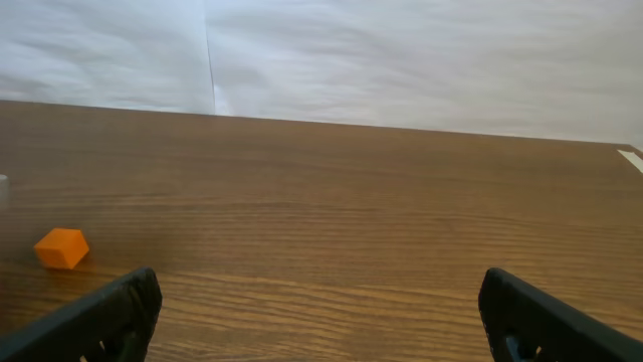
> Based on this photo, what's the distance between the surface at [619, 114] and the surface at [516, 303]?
74.8 cm.
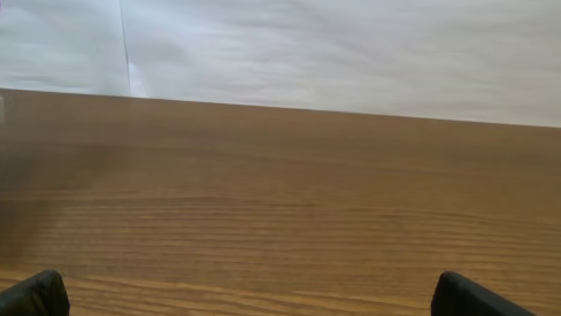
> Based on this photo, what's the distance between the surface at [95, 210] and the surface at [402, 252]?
31.1 cm.
